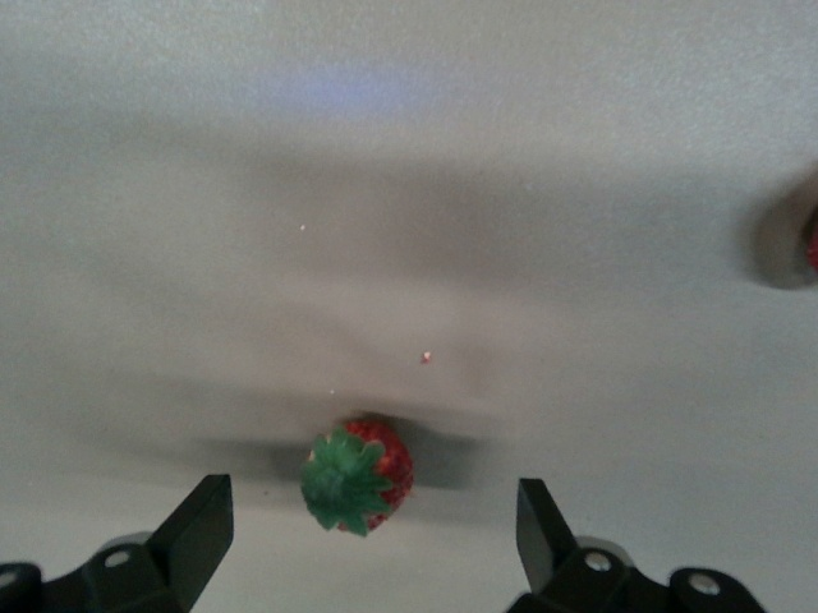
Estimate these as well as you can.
1. Would the strawberry seen at x=355, y=473 go between two walls 2 centimetres apart? Return a boolean.
false
2. Need depth of the strawberry seen at x=355, y=473 from the camera.
13.6 centimetres
